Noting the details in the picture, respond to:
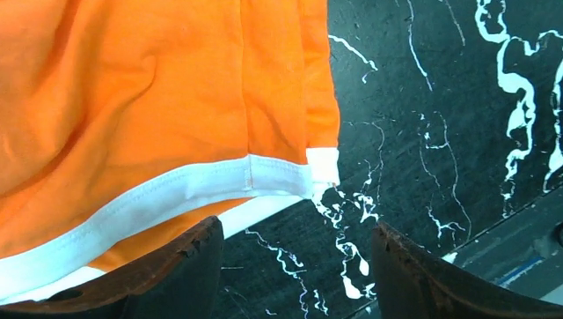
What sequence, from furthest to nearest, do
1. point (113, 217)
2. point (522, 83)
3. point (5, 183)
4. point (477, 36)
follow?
point (522, 83) > point (477, 36) > point (113, 217) > point (5, 183)

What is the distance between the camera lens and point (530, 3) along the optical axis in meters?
0.21

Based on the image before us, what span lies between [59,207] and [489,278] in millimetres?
312

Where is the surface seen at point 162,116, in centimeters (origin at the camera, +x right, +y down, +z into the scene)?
(-4.9, -1.7, 16.1)

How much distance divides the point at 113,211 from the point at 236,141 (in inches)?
2.37

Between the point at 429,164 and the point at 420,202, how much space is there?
0.03 m

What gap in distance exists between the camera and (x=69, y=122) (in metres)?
0.14

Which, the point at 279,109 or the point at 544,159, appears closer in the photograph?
the point at 279,109

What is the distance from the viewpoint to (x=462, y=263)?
11.19 inches

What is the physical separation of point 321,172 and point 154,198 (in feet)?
0.26

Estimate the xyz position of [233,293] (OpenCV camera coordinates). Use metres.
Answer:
(-0.029, 0.082, 0.229)

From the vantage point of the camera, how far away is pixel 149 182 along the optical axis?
168mm

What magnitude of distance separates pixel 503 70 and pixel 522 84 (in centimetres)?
2.1

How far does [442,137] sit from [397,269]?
151 mm

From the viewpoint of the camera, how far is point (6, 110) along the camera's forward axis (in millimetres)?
129

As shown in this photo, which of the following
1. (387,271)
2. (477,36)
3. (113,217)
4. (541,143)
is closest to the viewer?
(387,271)

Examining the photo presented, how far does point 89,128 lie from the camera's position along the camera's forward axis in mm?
146

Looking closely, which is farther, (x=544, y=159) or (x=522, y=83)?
(x=544, y=159)

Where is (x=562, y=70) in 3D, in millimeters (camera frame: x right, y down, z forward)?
(181, -58, 237)

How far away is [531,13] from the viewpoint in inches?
8.46

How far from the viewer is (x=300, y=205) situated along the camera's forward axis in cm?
21.9

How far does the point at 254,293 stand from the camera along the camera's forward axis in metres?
0.23
